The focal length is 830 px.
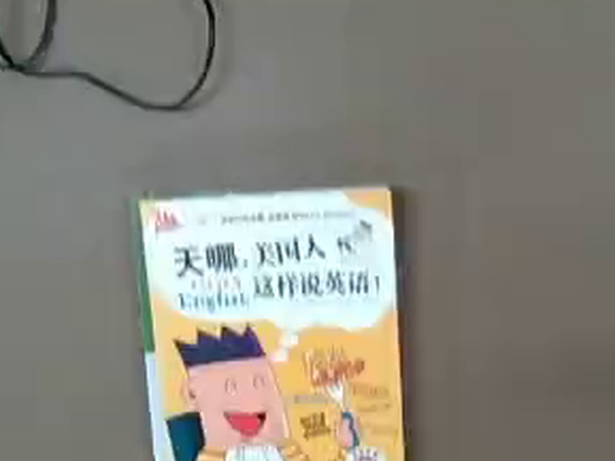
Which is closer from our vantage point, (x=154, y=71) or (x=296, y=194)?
(x=296, y=194)

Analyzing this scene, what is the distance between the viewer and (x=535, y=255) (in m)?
0.573

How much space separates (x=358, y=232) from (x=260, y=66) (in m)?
0.135

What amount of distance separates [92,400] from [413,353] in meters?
0.244

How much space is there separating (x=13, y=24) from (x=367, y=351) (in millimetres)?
336

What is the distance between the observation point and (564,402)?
57.5 centimetres

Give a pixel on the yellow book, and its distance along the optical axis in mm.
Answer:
(273, 351), 574 mm

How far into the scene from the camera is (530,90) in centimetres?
56.8

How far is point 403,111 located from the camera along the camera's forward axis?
581 millimetres

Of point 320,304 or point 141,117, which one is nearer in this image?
point 320,304

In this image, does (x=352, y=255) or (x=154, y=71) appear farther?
(x=154, y=71)

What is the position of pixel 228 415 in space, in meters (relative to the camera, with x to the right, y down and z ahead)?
(-0.056, 0.132, 0.584)

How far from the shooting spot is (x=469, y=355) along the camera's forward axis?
58.3cm

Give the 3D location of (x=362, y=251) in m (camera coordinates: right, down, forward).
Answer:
(0.038, 0.015, 0.560)

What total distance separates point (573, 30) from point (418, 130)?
0.123 metres

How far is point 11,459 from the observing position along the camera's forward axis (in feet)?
2.085

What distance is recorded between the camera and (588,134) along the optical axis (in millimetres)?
564

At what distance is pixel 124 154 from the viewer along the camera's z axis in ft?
2.001
